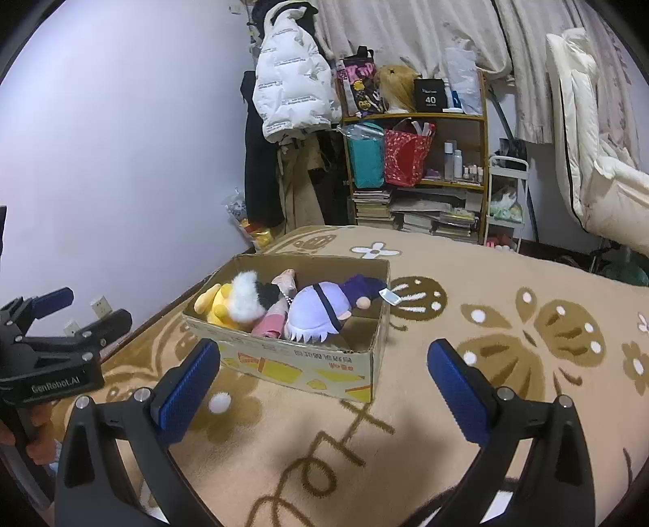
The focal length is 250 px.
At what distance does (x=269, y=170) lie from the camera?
1141mm

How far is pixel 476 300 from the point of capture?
371 millimetres

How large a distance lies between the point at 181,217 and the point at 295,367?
3.793 ft

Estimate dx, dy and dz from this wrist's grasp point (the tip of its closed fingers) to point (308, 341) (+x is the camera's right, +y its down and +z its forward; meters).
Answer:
(-0.016, 0.034, 0.109)

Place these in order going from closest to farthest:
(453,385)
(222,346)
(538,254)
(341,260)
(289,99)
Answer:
(453,385), (222,346), (341,260), (289,99), (538,254)

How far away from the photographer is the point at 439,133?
1.04 meters

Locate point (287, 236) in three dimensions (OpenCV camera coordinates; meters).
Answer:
(-0.112, -0.101, 0.764)

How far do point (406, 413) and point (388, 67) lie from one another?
1.32m

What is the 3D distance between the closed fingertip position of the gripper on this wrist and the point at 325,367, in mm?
127

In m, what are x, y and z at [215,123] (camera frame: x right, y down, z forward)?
(-0.585, -0.788, 1.098)

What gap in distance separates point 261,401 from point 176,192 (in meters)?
1.15

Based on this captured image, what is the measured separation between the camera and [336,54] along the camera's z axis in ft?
3.12

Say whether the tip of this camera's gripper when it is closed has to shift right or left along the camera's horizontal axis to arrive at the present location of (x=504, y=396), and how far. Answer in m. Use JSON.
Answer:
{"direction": "right", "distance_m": 0.060}

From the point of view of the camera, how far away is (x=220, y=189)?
1241 mm

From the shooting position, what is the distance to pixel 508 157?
0.78 meters

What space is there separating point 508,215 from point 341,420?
3.633ft

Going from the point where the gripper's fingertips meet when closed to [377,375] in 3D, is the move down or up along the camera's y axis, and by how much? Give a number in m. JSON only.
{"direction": "down", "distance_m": 0.089}

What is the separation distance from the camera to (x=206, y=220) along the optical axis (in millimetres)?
1227

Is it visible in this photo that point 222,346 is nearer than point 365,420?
No

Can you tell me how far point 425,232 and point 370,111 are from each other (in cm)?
66.7

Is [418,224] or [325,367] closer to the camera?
[325,367]

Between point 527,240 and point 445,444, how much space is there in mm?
1448

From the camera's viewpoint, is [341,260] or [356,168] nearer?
[341,260]

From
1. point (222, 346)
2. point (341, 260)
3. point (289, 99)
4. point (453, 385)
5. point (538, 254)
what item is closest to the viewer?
point (453, 385)

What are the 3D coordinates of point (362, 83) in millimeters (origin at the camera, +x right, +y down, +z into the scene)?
(175, -860, 917)

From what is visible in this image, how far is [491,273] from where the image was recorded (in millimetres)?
426

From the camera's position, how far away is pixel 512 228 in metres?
1.07
